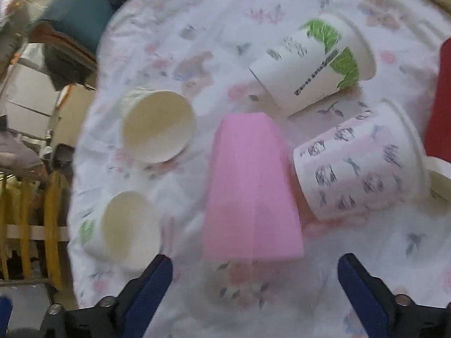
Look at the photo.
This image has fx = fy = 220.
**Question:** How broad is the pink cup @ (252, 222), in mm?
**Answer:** 49mm

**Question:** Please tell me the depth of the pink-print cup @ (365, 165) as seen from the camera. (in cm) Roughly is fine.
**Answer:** 10cm

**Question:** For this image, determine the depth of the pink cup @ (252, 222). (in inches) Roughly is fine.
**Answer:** 4in

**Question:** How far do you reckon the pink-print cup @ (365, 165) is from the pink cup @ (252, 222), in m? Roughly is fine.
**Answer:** 0.07m

